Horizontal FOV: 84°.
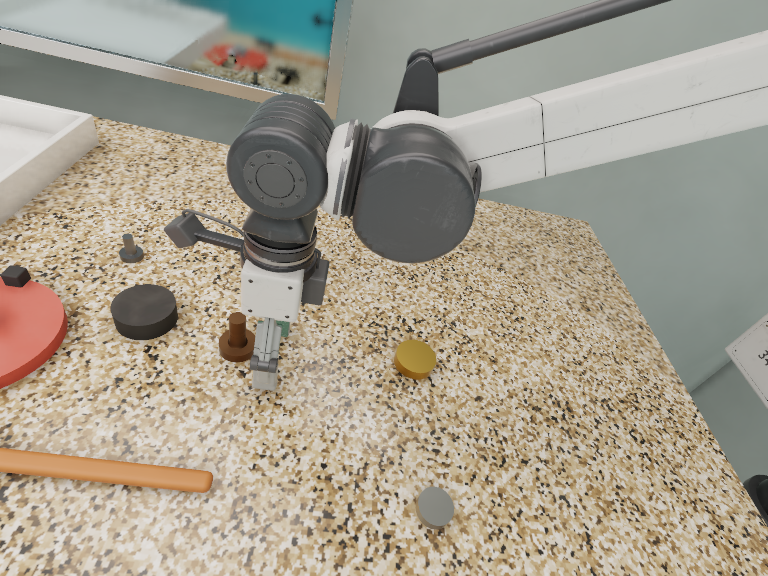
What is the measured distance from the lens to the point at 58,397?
416mm

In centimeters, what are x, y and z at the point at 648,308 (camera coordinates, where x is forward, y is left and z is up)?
(142.9, -88.8, -6.9)

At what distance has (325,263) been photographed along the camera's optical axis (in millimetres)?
414

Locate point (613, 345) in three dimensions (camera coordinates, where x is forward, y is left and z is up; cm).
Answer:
(65.6, -35.3, -8.9)

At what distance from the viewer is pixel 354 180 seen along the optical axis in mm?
305

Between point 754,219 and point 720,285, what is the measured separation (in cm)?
25.1

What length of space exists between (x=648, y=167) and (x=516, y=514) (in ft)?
3.299

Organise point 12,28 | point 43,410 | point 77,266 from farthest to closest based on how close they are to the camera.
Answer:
point 12,28 > point 77,266 > point 43,410

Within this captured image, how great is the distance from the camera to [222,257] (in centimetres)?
60.6

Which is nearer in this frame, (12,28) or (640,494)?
(640,494)

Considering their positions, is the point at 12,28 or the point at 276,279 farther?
the point at 12,28

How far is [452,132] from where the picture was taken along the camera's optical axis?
326mm

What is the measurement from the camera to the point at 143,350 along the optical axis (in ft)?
1.550

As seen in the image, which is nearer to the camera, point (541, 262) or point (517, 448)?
point (517, 448)

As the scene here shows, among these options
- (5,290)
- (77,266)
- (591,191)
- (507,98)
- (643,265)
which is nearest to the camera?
(5,290)

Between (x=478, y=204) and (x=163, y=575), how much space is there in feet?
2.543

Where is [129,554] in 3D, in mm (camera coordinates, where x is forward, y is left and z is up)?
(340, 203, -213)

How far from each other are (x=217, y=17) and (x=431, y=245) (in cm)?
60.8

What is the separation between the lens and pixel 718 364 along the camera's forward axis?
1625 mm

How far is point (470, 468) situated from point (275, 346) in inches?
9.63

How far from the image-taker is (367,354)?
538mm

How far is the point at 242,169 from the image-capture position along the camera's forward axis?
29.9cm

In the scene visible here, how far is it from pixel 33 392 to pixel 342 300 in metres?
0.347
